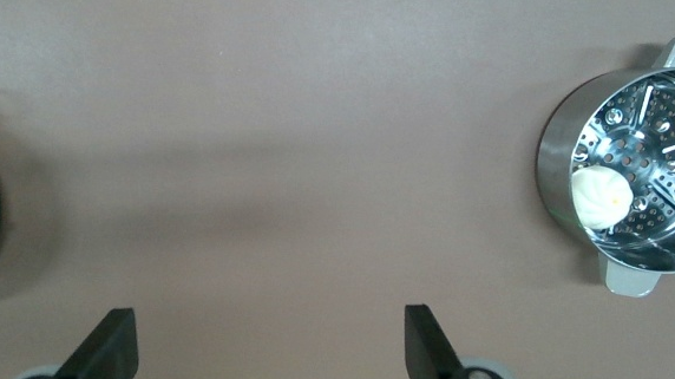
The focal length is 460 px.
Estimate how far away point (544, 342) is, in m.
0.627
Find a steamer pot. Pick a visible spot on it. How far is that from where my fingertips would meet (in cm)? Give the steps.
Where the fingertips would meet: at (272, 312), depth: about 16.4 cm
Steamer pot: at (568, 144), depth: about 52.7 cm
Forward = object depth - fingertip depth = 52.7 - 16.4 = 36.3 cm
Right of the fingertips: about 31.9 cm
Down from the fingertips: about -6.1 cm
Distance = sqrt(forward^2 + right^2 + down^2) = sqrt(36.3^2 + 31.9^2 + (-6.1)^2) = 48.7 cm
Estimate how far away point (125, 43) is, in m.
0.578
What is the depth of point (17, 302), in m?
0.637
